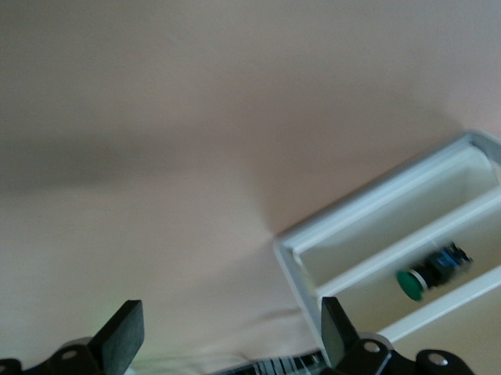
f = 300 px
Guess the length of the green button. Roughly 8.3 cm.
